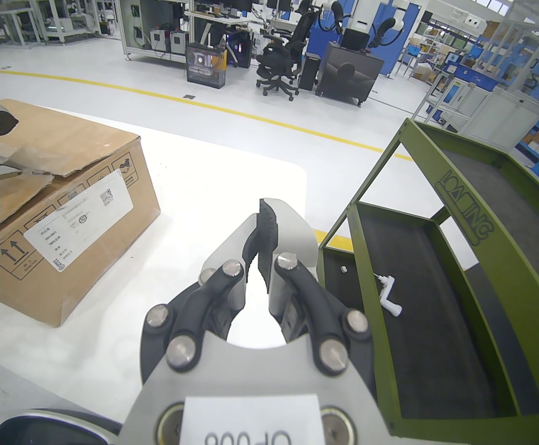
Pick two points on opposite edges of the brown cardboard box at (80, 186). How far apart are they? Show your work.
Actual span ≈ 26.9 cm
Endpoints: (80, 118), (80, 300)
Apparent span = 300 − 118 = 182 px
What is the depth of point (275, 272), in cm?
8.8
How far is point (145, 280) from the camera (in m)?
0.321
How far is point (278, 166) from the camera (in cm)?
57.3
